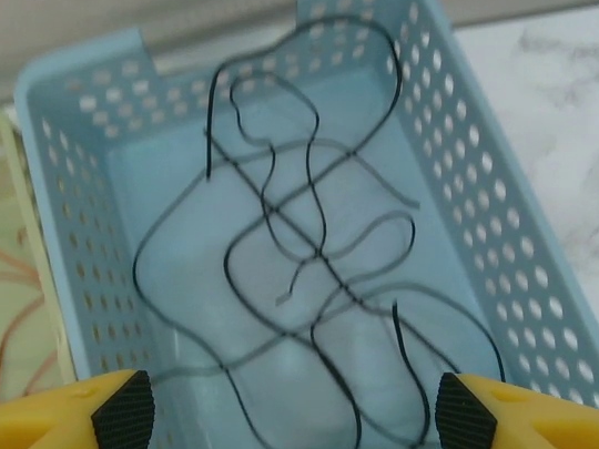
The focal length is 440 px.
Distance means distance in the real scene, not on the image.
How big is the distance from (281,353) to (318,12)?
0.628 ft

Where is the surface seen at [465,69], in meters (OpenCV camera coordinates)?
(0.080, -0.075, 0.211)

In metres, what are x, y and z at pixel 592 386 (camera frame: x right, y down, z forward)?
(0.129, 0.071, 0.193)

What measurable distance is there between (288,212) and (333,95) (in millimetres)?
84

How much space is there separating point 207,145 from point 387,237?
126 millimetres

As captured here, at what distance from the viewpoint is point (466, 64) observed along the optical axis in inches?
8.30

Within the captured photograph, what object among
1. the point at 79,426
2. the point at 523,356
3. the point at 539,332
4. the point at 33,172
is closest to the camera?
the point at 79,426

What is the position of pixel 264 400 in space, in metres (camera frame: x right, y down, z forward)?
(-0.020, 0.101, 0.250)

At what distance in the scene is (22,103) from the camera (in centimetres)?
20.2

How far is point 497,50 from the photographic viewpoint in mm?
308

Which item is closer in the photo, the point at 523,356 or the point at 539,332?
the point at 539,332

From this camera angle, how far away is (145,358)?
9.20 inches

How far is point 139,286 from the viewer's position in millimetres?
262

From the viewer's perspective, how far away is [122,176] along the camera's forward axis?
0.906 feet

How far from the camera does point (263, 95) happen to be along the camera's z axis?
280mm

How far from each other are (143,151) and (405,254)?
0.18m

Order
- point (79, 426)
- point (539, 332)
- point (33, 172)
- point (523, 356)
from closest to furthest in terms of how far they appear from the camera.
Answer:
point (79, 426) → point (33, 172) → point (539, 332) → point (523, 356)

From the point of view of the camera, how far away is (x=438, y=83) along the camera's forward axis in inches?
9.11

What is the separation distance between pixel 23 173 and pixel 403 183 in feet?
0.69

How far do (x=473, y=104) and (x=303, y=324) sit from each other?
0.15 m

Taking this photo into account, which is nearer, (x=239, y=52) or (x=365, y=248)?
(x=239, y=52)

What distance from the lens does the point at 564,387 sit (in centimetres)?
21.3

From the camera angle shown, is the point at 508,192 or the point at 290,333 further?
the point at 290,333
